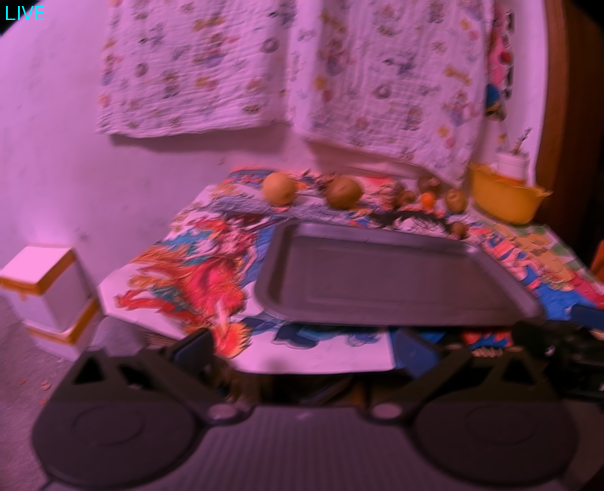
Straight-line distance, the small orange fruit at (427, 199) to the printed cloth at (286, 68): 413 mm.
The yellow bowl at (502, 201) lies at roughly 483 mm from the camera.
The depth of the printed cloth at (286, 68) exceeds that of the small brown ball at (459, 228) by 83 mm.
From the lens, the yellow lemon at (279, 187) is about 441 mm away.
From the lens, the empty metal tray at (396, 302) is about 260 mm away.
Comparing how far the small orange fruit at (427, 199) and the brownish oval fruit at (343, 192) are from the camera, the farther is the small orange fruit.
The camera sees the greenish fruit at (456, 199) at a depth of 498 mm.
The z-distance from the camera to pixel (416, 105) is 525 mm.
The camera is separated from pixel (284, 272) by 284 mm.
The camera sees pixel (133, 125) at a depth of 550 mm.
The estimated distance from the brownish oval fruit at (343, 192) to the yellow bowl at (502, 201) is 363 mm.
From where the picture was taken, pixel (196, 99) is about 532 mm away.
